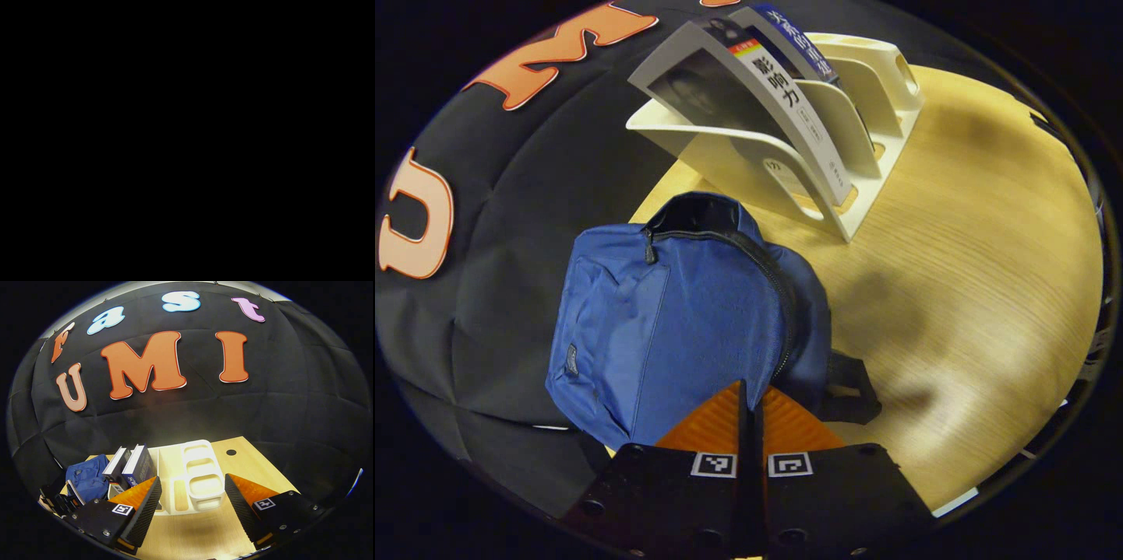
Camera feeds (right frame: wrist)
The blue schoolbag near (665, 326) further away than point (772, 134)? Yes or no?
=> yes
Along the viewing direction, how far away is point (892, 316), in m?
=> ~0.184 meters
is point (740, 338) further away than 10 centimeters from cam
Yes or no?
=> yes
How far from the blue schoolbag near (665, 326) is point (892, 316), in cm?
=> ~20.3 centimeters
